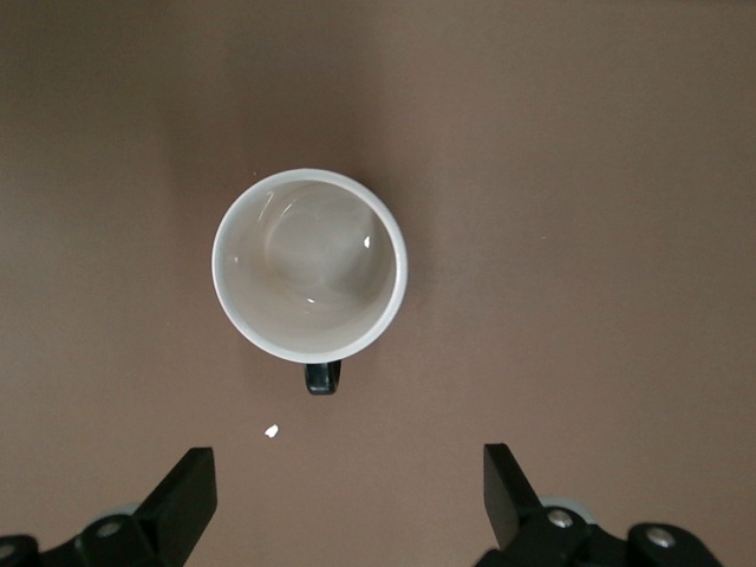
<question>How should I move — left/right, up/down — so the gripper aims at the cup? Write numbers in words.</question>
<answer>Left by three centimetres; up by seven centimetres.</answer>
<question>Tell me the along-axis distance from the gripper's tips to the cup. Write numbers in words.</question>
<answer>Fifteen centimetres.</answer>
